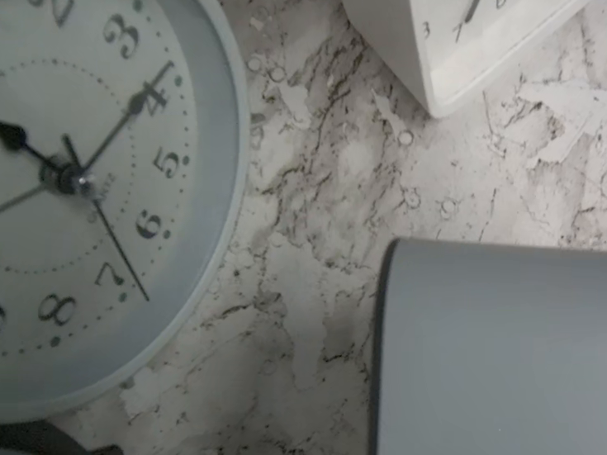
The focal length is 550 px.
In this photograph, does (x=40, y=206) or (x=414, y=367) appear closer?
(x=414, y=367)

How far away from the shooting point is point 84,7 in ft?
0.429

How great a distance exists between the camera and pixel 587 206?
174 millimetres

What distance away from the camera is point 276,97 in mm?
204

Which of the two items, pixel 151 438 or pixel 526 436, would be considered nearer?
pixel 526 436

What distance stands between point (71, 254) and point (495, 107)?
129mm

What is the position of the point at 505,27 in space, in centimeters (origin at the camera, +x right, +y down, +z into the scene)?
(6.7, -6.2, 18.6)

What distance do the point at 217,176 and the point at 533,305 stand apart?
0.117m

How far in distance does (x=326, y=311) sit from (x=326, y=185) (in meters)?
0.039

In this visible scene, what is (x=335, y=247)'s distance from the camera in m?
0.189

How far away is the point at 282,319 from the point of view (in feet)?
0.615

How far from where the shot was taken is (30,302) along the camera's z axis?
5.71 inches

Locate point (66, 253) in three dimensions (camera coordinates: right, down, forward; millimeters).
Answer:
(-50, 7, 149)

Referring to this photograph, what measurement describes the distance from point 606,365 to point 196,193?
129 mm

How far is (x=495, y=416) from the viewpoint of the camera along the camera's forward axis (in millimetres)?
72

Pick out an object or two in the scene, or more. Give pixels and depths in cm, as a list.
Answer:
- grey-blue clock (505,436): 7.1 cm

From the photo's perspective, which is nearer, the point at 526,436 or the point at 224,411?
the point at 526,436

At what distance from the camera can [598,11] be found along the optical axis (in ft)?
0.619
